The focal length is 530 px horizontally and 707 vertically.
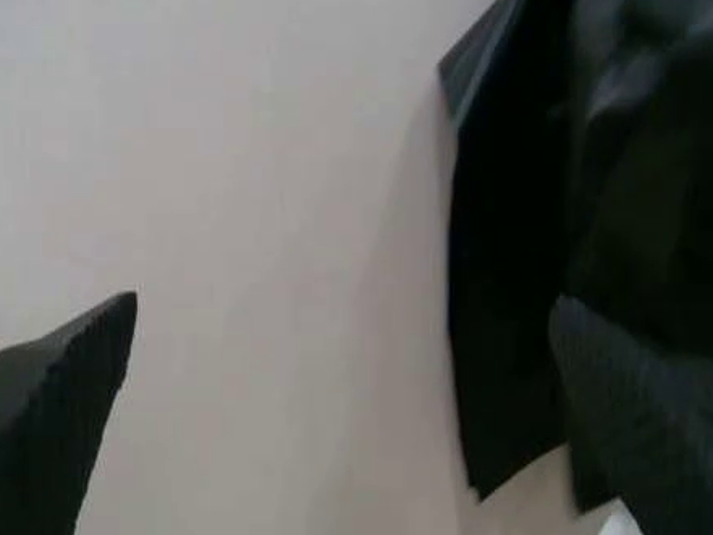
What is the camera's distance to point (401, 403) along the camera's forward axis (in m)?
0.522

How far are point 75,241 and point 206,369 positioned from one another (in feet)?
0.499

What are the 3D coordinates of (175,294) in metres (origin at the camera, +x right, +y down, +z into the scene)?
(-0.172, 0.020, 0.483)

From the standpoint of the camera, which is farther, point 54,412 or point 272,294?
point 272,294

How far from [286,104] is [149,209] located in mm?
145

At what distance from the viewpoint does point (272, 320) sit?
19.52 inches

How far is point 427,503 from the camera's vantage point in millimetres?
544

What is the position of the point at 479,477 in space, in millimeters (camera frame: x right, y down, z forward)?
(108, 140, 471)

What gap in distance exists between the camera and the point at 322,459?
1.723 feet

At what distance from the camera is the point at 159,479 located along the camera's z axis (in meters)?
0.513

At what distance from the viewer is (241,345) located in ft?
1.631

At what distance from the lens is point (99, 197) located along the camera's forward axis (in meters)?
0.462

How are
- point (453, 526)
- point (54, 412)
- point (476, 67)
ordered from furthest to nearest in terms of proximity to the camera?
point (453, 526), point (476, 67), point (54, 412)

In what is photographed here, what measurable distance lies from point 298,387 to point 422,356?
0.123m

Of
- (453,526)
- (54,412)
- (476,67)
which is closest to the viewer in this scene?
(54,412)

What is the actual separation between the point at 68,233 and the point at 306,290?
0.226 m

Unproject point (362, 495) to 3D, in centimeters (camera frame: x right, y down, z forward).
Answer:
(0.6, 17.6, 53.6)

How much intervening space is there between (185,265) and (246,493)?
0.188m

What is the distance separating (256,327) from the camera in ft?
1.626

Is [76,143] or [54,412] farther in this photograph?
[76,143]

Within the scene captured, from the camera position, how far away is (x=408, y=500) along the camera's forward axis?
54.1cm

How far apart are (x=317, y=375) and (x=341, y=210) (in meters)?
0.123
